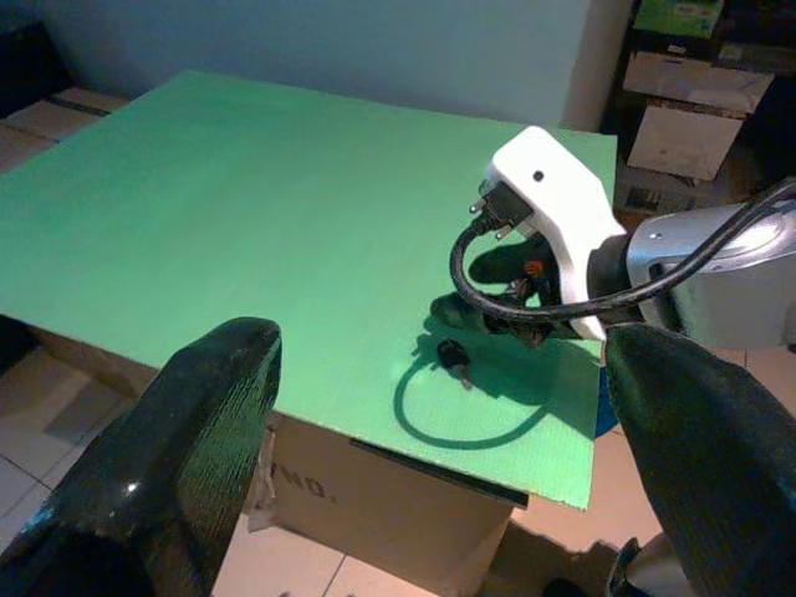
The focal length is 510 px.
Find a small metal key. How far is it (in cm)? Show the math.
Pixel: (452, 353)
Edges: (445, 341), (469, 389)
Size in pixels = √((469 - 445)² + (389 - 341)²) = 54 px
Physical size ≈ 4.0 cm
Distance from the camera = focal length · physical size / size in pixels = 510 · 4.0 / 54 = 37.8 cm
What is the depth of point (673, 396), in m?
0.08
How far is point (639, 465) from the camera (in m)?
0.09
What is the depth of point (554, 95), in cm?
58.1
